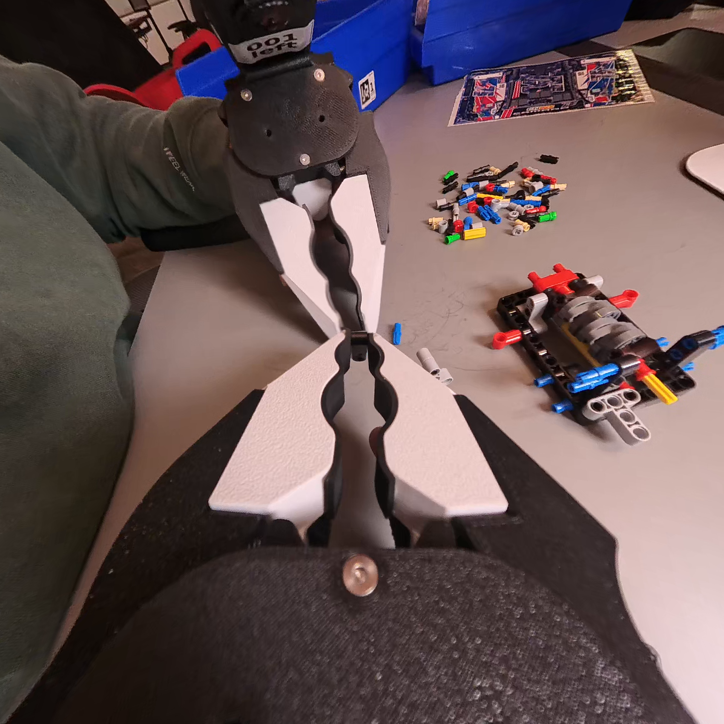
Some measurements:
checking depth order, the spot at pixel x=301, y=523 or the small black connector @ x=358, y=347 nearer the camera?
the spot at pixel x=301, y=523
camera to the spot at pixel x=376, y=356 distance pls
12.2 centimetres
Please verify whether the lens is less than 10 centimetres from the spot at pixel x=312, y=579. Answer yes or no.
yes
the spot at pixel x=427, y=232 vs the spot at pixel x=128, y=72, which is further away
the spot at pixel x=128, y=72
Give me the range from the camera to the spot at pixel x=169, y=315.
27.6 centimetres
